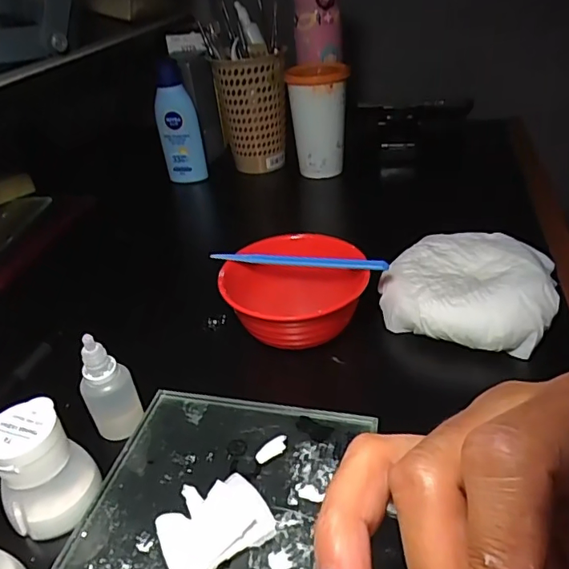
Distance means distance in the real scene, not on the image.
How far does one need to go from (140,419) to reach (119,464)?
0.038m

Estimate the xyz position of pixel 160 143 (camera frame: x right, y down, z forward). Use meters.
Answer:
(-0.159, -0.181, 0.656)

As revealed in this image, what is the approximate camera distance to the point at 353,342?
0.405m

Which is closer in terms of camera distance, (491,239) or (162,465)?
(162,465)

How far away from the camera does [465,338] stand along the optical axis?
35.8 centimetres

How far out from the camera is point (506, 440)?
12.2cm

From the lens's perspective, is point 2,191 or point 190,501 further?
point 2,191

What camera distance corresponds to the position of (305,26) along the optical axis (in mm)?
630

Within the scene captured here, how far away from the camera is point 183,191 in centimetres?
68.0

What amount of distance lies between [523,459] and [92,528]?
0.773ft

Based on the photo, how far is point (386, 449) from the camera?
0.158 meters

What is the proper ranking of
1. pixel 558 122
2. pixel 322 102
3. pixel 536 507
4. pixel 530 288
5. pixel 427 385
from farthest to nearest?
pixel 558 122
pixel 322 102
pixel 427 385
pixel 530 288
pixel 536 507

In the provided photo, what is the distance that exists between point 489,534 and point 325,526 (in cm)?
4.2

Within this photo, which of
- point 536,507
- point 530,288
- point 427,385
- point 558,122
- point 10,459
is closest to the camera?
point 536,507

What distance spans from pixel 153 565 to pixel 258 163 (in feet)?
1.690

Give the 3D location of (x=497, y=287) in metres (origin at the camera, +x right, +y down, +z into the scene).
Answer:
(0.149, 0.002, 0.356)

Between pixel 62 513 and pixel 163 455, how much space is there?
0.060 m

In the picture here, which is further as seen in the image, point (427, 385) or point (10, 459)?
point (427, 385)

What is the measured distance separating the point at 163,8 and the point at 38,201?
317 millimetres

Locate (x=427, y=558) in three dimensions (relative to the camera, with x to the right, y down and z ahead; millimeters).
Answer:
(37, 70, 131)

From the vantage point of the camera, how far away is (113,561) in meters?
0.253

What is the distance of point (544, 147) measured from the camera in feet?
2.827

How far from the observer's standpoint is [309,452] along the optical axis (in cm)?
29.7
